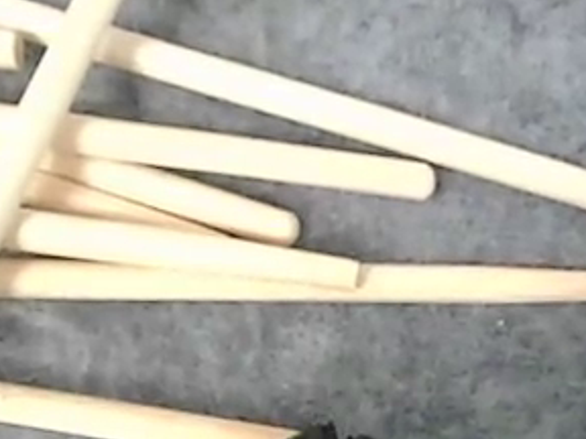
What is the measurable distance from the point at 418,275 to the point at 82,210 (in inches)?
1.96

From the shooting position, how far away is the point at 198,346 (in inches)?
5.38

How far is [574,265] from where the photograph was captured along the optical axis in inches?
5.34

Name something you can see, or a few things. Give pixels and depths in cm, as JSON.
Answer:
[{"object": "chopsticks", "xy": [184, 208], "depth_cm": 13.8}]

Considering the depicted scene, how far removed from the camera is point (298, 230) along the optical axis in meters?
0.14

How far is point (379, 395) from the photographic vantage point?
13.3cm

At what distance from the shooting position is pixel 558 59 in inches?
5.60

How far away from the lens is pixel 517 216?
5.42 inches

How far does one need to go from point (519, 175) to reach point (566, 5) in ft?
0.10

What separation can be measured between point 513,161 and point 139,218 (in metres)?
0.06

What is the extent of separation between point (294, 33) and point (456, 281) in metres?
0.05

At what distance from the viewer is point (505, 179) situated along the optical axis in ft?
0.45

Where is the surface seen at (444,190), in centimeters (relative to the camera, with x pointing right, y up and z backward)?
(2.3, 0.5, -13.9)

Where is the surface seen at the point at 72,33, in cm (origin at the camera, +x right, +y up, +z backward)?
(-3.0, 2.5, -13.3)

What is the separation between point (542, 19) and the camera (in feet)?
0.47
